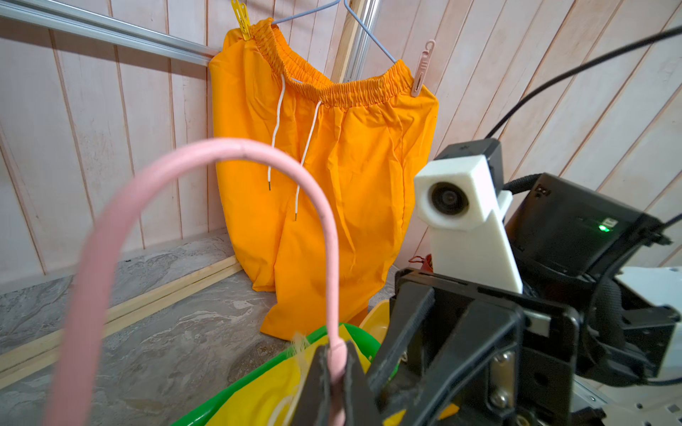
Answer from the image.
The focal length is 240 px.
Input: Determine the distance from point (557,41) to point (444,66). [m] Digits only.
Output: 0.211
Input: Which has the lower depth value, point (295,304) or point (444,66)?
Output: point (295,304)
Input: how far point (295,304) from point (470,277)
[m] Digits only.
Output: 0.373
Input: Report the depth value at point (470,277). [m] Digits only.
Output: 0.141
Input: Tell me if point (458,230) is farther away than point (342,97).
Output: no
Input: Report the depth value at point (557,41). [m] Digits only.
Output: 0.477
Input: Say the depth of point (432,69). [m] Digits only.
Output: 0.620
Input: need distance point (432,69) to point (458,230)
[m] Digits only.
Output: 0.643
